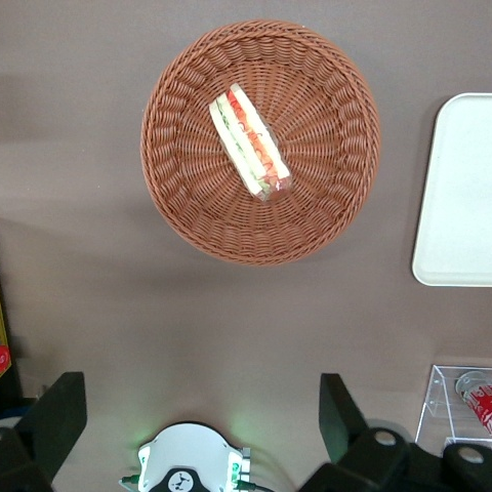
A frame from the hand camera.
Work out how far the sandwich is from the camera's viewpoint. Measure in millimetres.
443 mm.
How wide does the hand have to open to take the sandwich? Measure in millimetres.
It measures about 52 mm.
